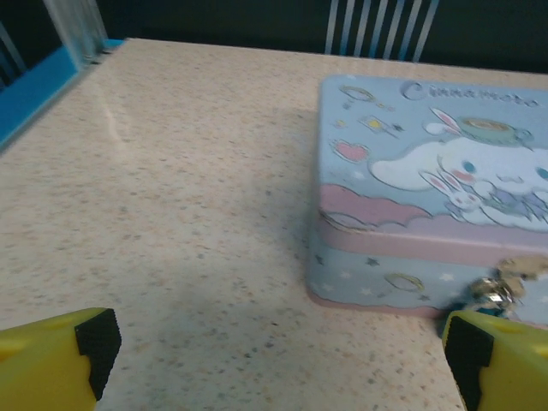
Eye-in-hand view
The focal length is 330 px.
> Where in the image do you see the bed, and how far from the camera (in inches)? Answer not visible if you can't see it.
not visible
> Can you see the pale blue Cinnamoroll tin? Answer yes or no.
yes
> what depth is the surface at (79, 22) at
Answer in inches.
~16.4 inches
